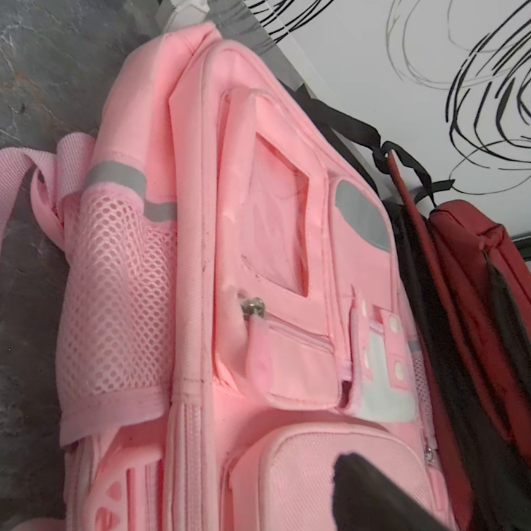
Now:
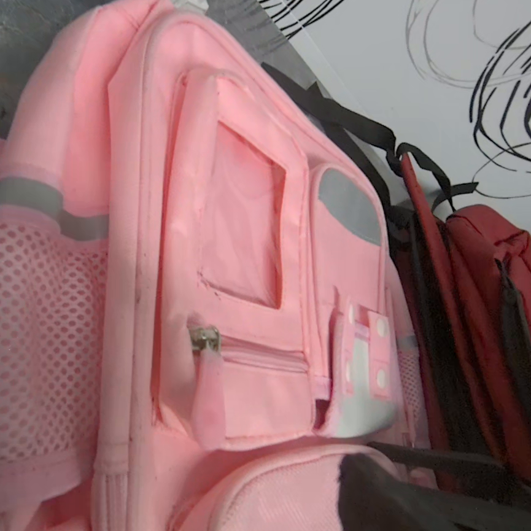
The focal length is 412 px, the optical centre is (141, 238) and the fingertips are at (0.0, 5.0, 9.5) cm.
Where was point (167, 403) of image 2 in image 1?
[222, 360]
